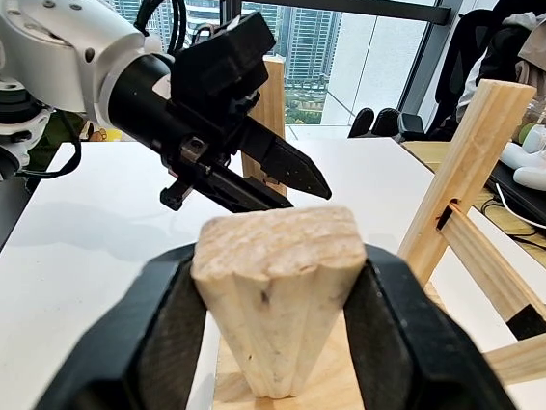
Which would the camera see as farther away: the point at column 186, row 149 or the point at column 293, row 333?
It's the point at column 186, row 149.
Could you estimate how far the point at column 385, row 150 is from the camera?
The point at column 385, row 150 sits about 61.2cm away.
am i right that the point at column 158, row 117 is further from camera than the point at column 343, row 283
Yes.
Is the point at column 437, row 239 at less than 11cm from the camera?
No.
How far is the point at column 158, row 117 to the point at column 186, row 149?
Around 2.6cm, point to point.
